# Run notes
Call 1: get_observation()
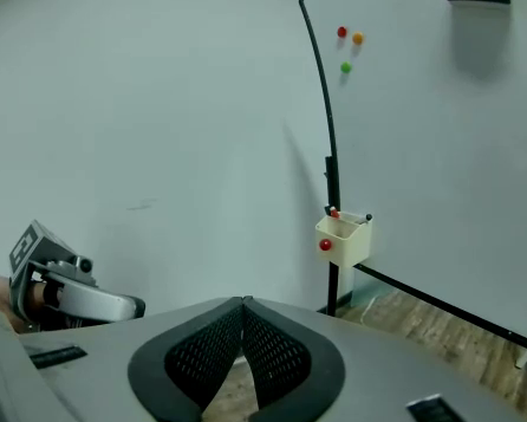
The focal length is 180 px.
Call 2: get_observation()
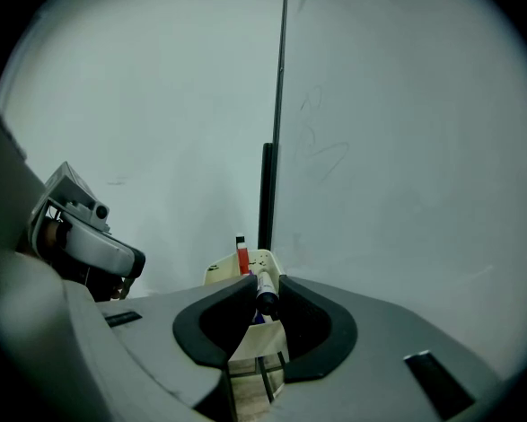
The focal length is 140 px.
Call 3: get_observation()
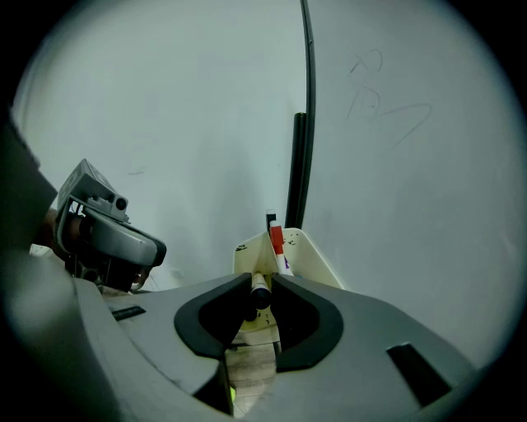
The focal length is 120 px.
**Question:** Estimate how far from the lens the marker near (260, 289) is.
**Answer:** I'd say 9.8 cm.

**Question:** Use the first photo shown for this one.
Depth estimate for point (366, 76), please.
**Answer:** Roughly 33.3 cm from the viewpoint.

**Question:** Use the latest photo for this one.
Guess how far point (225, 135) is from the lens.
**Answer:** Roughly 46.7 cm from the viewpoint.

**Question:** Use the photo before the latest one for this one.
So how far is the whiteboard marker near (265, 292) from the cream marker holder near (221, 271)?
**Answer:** 13.0 cm

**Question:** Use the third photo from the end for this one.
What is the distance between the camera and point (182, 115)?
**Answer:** That's 67.6 cm.

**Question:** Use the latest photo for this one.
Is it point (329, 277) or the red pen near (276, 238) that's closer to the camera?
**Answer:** That would be point (329, 277).

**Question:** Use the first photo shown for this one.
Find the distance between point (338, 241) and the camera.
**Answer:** Close to 41.7 cm.

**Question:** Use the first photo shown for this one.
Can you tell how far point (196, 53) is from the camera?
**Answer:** Roughly 64.7 cm from the viewpoint.

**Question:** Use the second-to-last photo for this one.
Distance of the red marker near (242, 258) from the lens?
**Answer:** 18.1 cm.

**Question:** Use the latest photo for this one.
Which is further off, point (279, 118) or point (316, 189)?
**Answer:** I'd go with point (279, 118).

